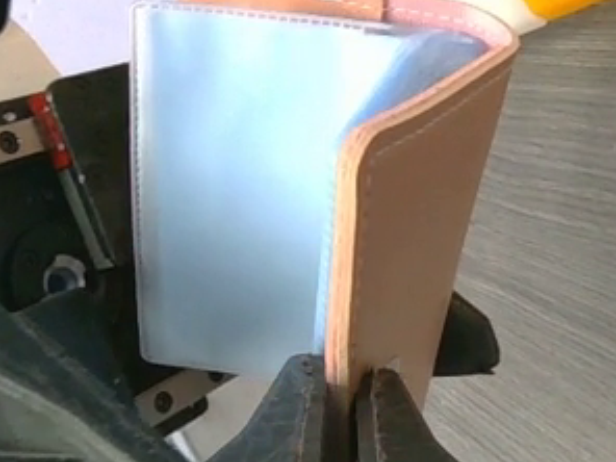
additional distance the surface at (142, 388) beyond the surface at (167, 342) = 37 mm
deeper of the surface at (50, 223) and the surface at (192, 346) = the surface at (50, 223)
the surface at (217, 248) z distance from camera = 192 mm
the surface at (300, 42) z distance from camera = 172 mm
